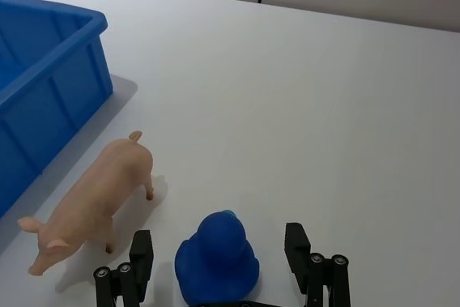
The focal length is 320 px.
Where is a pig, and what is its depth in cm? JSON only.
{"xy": [98, 199], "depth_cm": 17.3}
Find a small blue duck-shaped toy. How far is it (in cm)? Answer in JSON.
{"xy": [218, 257], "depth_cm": 16.4}
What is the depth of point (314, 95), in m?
0.30
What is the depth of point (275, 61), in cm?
33.4
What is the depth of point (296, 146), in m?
0.26
